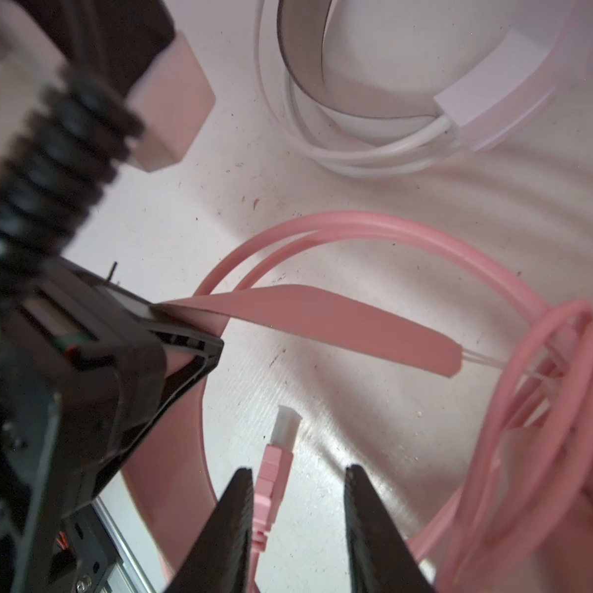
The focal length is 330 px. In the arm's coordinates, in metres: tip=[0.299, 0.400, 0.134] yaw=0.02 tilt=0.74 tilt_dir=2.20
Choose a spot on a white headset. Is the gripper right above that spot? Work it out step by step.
White headset: at (570, 40)
Spot straight below the gripper: (386, 406)
Offset right in the image ≈ 0.084 m
Offset up in the image ≈ 0.136 m
Image right, in the arm's axes = (cos(yaw), sin(yaw)) = (cos(0.02), sin(0.02)) = (1.000, 0.020)
Image up, in the arm's axes = (-sin(yaw), cos(yaw)) = (-0.020, 1.000)
Move = offset right × image right + offset up × image up = 0.084 × (1.000, 0.020) + 0.136 × (-0.020, 1.000) = (0.081, 0.138) m
Goal = tip + move = (0.299, 0.400) + (0.081, 0.138) = (0.380, 0.538) m
Distance to move = √(0.081² + 0.138²) = 0.160 m
Lined up (within 0.02 m)? 0.160 ≥ 0.02, so no
